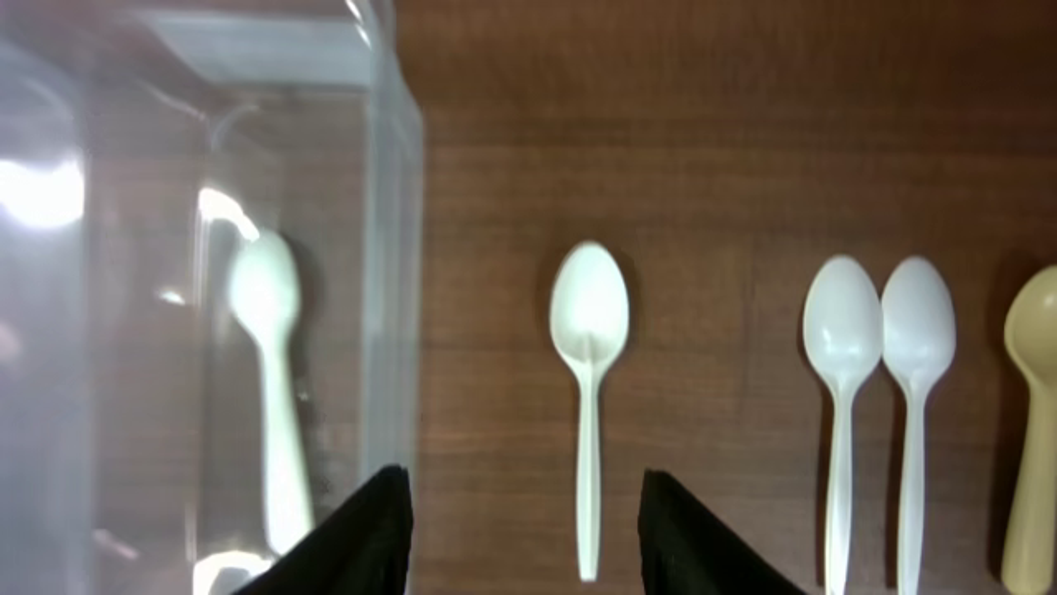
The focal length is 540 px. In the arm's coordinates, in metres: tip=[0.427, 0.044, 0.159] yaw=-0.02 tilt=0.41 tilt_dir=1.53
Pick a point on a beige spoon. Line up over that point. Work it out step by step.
Beige spoon: pixel (1031, 380)
Where the gripper would land: (521, 360)
Error right in the picture ≈ 0.242 m
Error up in the picture ≈ -0.005 m
Picture right, in the arm's axes = (cos(yaw), sin(yaw)) = (cos(-0.02), sin(-0.02)) = (1.000, -0.020)
Picture up, in the arm's axes = (-sin(yaw), cos(yaw)) = (0.020, 1.000)
Move = error right * picture right + error up * picture up = 0.242 * (1.000, -0.020) + (-0.005) * (0.020, 1.000) = (0.242, -0.010) m
Goal = tip + move = (0.427, 0.044) + (0.242, -0.010) = (0.669, 0.034) m
Distance to move = sqrt(0.242^2 + (-0.010)^2) = 0.242 m
Already lined up (within 0.02 m)? 0.242 >= 0.02, so no
